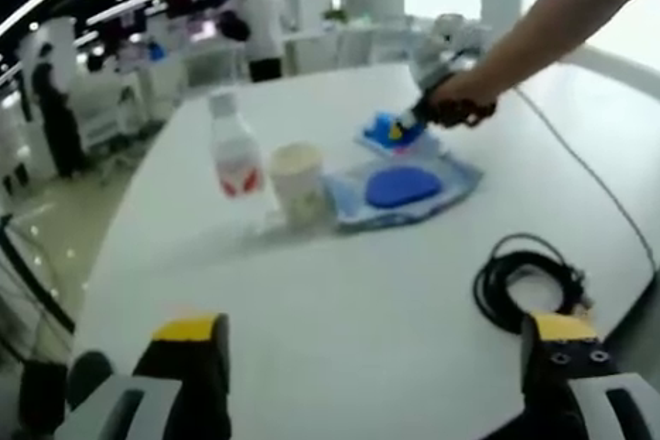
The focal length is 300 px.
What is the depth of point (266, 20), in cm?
227.9
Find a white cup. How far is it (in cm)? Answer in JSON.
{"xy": [294, 167], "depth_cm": 32.6}
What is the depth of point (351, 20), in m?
3.252
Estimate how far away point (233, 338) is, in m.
0.232
